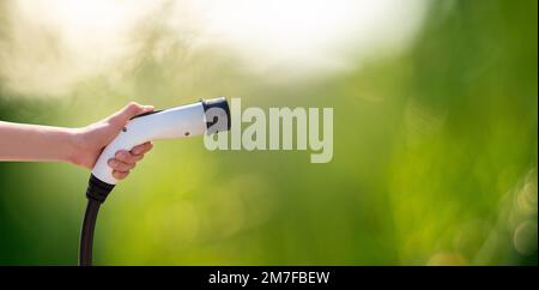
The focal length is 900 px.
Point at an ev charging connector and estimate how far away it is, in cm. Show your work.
Pixel: (141, 134)
Edges: (79, 249), (223, 97)
Apparent size = sqrt((223 - 79)**2 + (249 - 97)**2) = 209 px
Physical size ~ 33.2 cm
Distance = focal length * physical size / apparent size = 900 * 33.2 / 209 = 143.0 cm
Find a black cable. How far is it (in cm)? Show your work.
Pixel: (91, 217)
Edges: (82, 265), (98, 180)
Apparent size = sqrt((98 - 82)**2 + (265 - 180)**2) = 86 px
Physical size ~ 13.9 cm
Distance = focal length * physical size / apparent size = 900 * 13.9 / 86 = 145.5 cm
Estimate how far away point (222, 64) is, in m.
1.962
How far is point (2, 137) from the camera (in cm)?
148.3
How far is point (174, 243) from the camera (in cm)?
198.6
